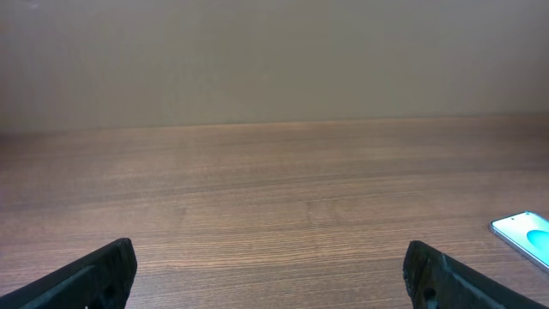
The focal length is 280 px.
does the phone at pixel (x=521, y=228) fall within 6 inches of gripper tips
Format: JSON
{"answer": false}
